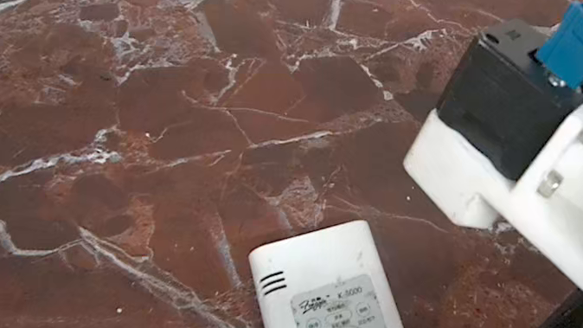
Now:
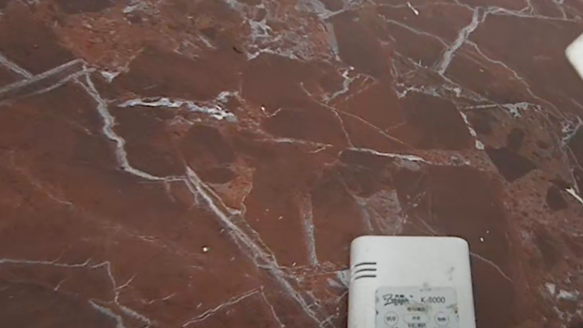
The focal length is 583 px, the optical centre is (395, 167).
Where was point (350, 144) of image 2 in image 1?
[250, 142]
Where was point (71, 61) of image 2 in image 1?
out of view
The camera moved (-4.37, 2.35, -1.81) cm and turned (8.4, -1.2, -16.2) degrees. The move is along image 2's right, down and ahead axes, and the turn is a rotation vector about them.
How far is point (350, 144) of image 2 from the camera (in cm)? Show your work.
Match in image 1: (250, 142)
Lens distortion: small
Corrected for the turn = (250, 142) rotated by (-8.4, 1.2, 16.2) degrees = (264, 189)
Parallax in x = 264 − 350 = -86 px
Pixels from centre = 264 − 395 = -131 px
Depth = (focal length × move right − pixels from centre × move ahead) / parallax = (583 × (-4.37) − (-131) × (-1.81)) / (-86) = (-2547.71 − 237.11) / (-86) = -2784.82 / (-86) = 32.4 cm
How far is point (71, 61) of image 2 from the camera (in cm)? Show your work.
Match in image 1: out of view, so can't triangulate
Depth by eye ≈ 29.6 cm
